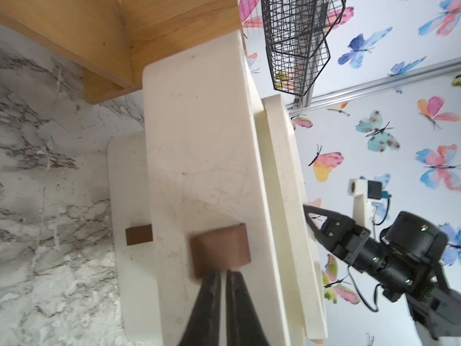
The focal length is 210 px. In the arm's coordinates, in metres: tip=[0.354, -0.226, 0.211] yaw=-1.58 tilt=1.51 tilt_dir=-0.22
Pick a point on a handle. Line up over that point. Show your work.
Handle: at (220, 250)
Spot straight below the gripper: left of the picture
Offset right in the picture ≈ -0.011 m (as if seen from straight overhead; perspective puts the point's pixel right of the landing spot)
Offset up in the picture ≈ 0.007 m
Picture right, in the arm's axes = (cos(yaw), sin(yaw)) = (cos(-1.58), sin(-1.58)) = (-0.009, -1.000)
Picture up, in the arm's axes = (-sin(yaw), cos(yaw)) = (1.000, -0.009)
Move = offset right × picture right + offset up × picture up = -0.011 × (-0.009, -1.000) + 0.007 × (1.000, -0.009) = (0.007, 0.011) m
Target = tip + move = (0.354, -0.226) + (0.007, 0.011) = (0.361, -0.215) m
Length of the move = √(0.007² + 0.011²) = 0.013 m
Lined up to begin with (within 0.02 m)? 0.013 < 0.02, so yes
